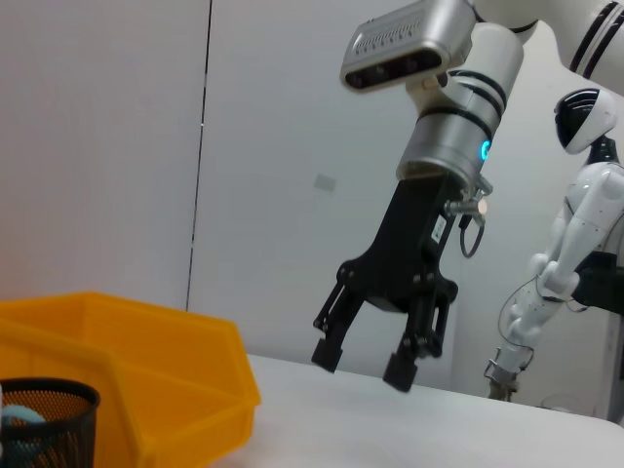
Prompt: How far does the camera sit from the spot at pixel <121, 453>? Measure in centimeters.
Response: 39.8 centimeters.

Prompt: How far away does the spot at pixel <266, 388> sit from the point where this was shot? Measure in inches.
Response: 28.6 inches.

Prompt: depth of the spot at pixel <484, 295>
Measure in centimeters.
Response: 240.1 centimeters.

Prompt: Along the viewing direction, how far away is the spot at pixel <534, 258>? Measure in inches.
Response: 83.4 inches.

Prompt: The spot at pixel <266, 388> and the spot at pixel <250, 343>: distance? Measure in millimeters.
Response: 165 millimeters.

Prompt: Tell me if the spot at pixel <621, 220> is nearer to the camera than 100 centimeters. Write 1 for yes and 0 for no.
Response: 0

